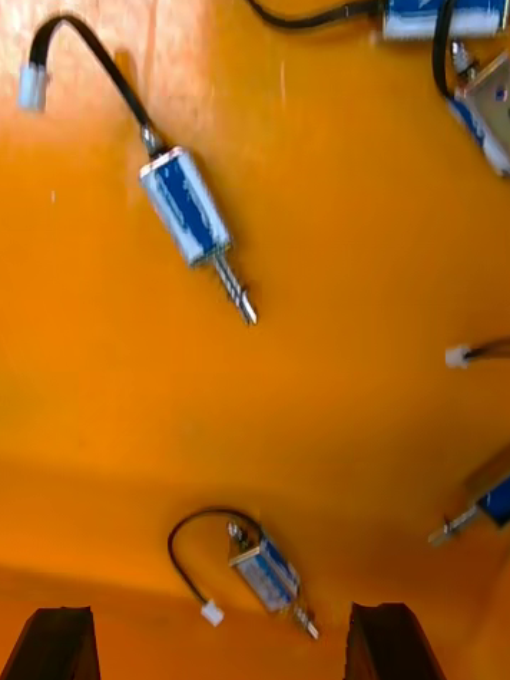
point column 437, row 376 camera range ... 18.6 centimeters
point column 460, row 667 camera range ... 22.2 centimeters
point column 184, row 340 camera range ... 18.4 centimeters
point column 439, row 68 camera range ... 14.4 centimeters
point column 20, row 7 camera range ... 15.2 centimeters
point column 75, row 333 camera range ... 18.4 centimeters
